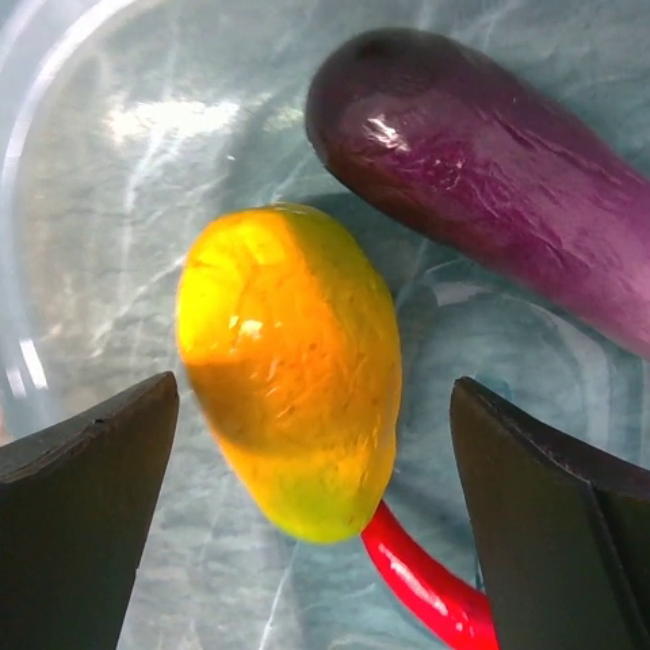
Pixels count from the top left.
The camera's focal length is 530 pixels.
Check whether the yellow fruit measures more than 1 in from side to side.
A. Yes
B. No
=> A
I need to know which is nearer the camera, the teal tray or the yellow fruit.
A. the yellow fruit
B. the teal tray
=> A
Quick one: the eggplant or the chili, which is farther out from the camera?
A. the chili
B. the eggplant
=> A
